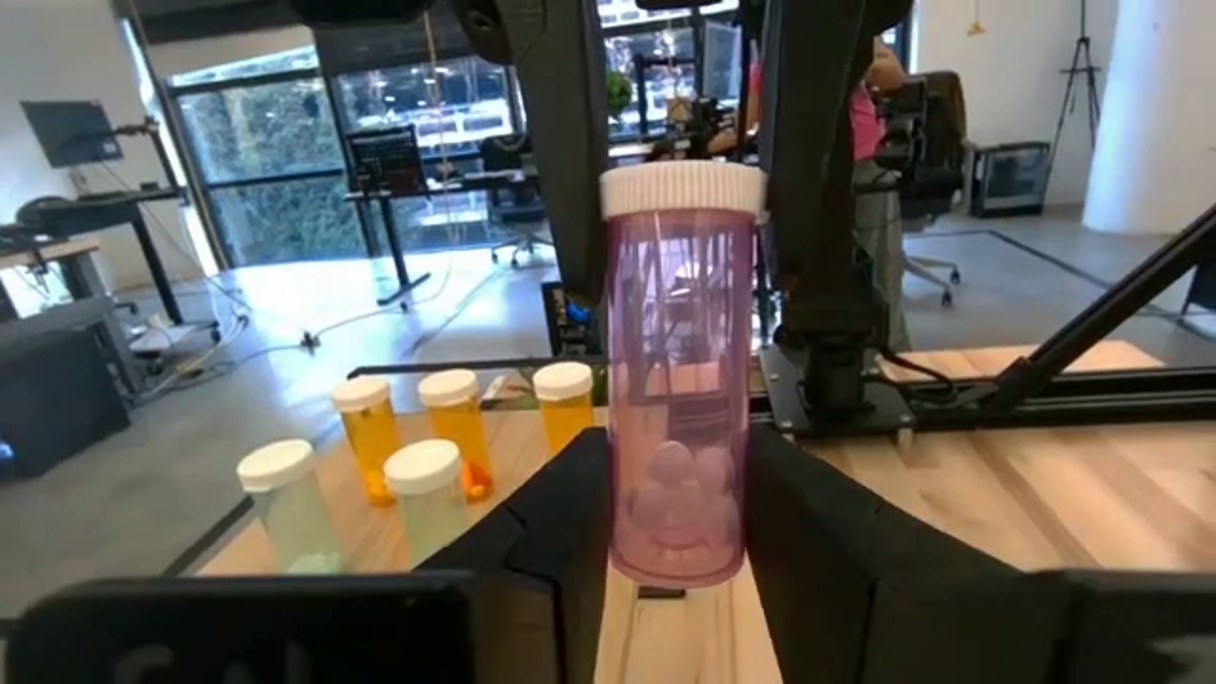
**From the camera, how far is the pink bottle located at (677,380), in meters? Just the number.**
0.088

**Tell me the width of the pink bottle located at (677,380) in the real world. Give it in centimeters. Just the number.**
2.1

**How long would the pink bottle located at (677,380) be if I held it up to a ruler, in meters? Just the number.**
0.062

